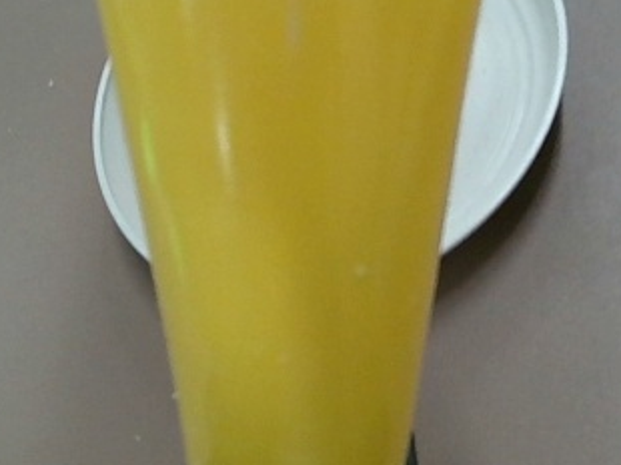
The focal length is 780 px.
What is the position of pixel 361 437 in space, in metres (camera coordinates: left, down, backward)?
(-0.007, 0.026, -0.098)

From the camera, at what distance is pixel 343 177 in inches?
3.02

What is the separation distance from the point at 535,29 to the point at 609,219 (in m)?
0.079

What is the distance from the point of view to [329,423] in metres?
0.094

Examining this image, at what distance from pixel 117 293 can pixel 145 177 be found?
0.258 m

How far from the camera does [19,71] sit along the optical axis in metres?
0.403

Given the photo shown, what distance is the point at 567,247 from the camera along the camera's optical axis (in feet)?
0.896

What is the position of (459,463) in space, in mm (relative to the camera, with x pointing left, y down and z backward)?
(-50, 77, -260)

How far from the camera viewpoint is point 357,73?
0.073 meters

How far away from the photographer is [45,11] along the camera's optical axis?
16.28 inches

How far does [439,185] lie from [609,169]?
0.101 m

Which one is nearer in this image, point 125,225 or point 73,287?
point 125,225

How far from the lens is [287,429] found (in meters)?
0.094

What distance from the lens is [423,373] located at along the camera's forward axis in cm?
27.5

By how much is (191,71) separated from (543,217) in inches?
9.00

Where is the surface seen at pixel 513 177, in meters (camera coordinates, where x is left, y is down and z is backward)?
(-0.071, -0.019, -0.264)

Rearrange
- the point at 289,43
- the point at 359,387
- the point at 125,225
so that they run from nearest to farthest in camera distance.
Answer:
the point at 289,43 < the point at 359,387 < the point at 125,225

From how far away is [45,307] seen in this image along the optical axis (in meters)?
0.343

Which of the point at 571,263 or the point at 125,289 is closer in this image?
the point at 571,263

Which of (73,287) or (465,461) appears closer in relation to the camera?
(465,461)

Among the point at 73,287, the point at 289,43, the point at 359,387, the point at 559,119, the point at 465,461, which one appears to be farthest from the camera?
the point at 73,287
